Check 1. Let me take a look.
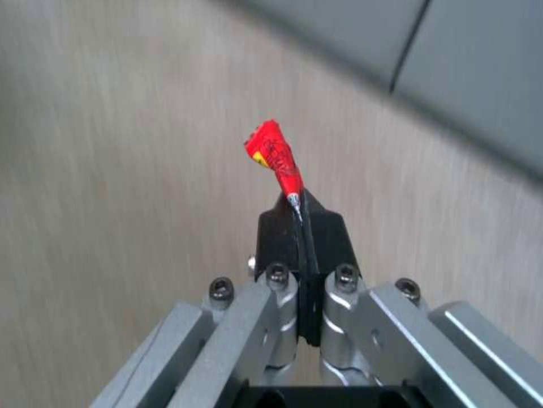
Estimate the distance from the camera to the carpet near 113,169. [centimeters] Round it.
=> 28 cm
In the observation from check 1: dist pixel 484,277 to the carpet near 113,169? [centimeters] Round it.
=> 43 cm
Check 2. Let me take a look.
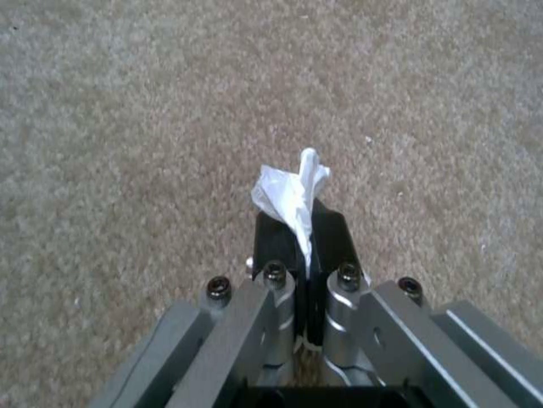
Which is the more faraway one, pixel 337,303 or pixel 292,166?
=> pixel 292,166
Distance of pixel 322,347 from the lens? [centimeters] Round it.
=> 10 cm
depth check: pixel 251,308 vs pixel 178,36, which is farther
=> pixel 178,36
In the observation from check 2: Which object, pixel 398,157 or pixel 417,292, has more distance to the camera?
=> pixel 398,157
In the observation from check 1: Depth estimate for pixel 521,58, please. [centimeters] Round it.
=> 34 cm
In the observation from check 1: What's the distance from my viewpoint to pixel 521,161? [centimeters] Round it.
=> 38 cm
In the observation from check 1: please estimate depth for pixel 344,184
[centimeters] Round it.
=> 36 cm
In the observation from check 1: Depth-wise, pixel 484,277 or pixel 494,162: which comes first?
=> pixel 484,277
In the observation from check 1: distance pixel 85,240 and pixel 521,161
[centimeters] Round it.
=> 54 cm
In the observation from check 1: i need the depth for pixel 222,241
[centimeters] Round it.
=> 26 cm
